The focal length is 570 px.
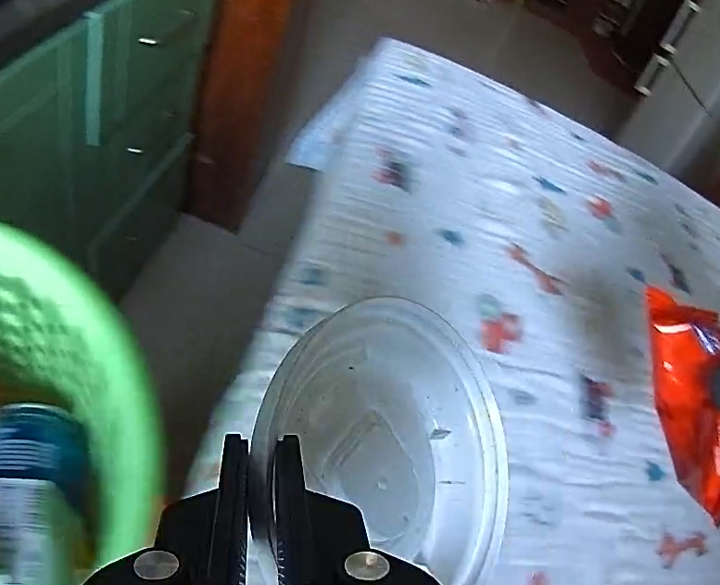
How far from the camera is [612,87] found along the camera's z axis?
129.02 inches

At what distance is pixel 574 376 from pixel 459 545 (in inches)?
9.04

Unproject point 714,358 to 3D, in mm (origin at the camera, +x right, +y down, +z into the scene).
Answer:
(146, 25, 199)

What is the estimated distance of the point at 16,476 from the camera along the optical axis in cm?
23.5

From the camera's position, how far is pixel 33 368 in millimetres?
304

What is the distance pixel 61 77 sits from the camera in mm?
558

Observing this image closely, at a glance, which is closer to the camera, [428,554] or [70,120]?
[428,554]

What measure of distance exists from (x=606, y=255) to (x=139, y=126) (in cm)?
72.4

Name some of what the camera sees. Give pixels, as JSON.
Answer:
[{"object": "clear plastic lid", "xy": [389, 433]}]

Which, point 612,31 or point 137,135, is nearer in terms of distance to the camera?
point 137,135

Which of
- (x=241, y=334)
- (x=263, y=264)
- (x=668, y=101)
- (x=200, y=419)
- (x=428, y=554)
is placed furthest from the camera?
(x=668, y=101)

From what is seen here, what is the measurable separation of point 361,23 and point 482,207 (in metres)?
2.44

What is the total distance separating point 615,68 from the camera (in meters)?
3.48

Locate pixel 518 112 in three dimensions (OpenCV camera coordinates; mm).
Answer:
(167, -182, 553)

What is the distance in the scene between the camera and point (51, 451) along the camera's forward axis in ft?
0.84

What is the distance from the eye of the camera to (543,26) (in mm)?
3585

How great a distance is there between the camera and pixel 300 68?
2.06m

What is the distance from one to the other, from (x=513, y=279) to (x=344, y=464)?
26.9 centimetres
